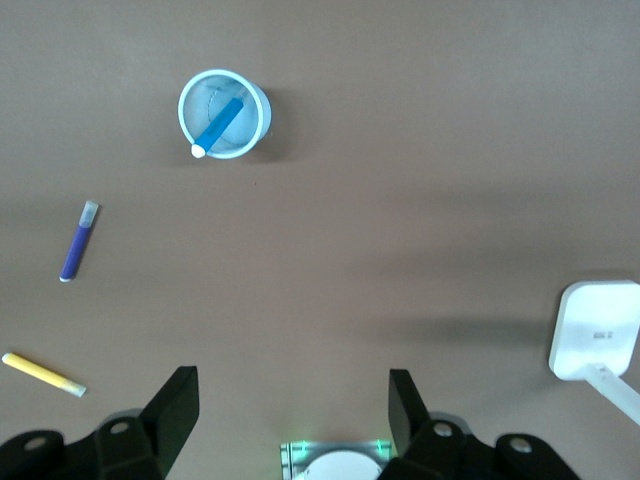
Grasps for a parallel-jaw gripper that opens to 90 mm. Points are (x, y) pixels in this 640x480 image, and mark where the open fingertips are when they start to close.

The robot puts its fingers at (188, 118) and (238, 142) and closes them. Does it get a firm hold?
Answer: No

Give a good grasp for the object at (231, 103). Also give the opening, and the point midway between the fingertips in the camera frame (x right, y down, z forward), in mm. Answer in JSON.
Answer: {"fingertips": [[193, 132], [224, 151]], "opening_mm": 39, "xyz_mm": [-126, -110, 429]}

